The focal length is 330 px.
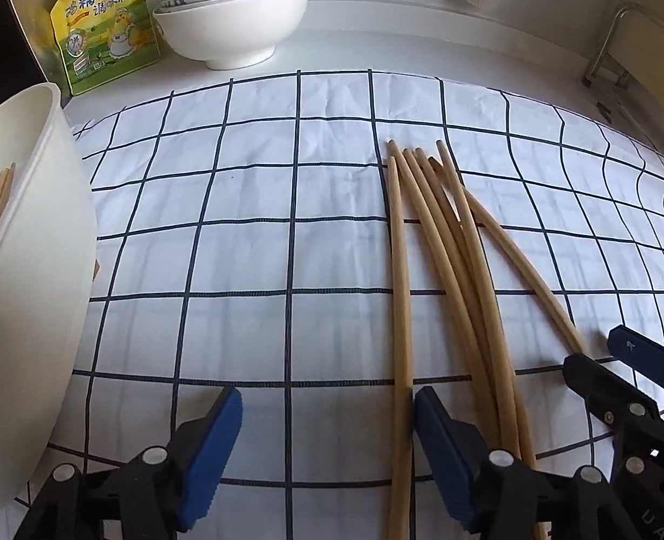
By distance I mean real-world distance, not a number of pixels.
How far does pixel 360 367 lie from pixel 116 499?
97 mm

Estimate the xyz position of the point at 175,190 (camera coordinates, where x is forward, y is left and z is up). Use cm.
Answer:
(17.1, 8.8, 4.7)

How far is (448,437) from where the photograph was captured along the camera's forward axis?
0.264 ft

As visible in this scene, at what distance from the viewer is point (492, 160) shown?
0.616ft

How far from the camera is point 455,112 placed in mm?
192

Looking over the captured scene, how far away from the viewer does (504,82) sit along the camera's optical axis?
0.865ft

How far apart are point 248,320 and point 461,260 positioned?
9.8 centimetres

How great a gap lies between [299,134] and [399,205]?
0.077m

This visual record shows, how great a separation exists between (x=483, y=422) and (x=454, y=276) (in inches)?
2.51

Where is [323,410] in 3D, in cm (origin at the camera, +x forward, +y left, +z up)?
(11.6, 0.3, -5.2)

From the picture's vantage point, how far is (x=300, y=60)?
259 mm

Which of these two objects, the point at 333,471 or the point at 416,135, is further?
the point at 416,135

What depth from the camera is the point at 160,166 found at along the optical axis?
18.0 cm

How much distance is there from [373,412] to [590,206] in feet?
0.665

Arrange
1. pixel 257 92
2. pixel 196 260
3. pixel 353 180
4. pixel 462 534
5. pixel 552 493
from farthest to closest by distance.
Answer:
pixel 257 92
pixel 353 180
pixel 196 260
pixel 462 534
pixel 552 493

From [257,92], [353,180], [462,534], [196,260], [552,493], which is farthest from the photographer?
[257,92]

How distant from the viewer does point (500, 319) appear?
125mm

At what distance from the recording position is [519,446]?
0.336 ft

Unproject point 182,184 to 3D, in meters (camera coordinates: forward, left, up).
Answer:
(0.173, 0.085, 0.051)

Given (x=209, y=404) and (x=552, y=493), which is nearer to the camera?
(x=552, y=493)

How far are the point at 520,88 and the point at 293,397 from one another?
0.348 m

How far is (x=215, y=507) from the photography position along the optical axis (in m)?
0.095

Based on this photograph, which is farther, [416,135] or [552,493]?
[416,135]
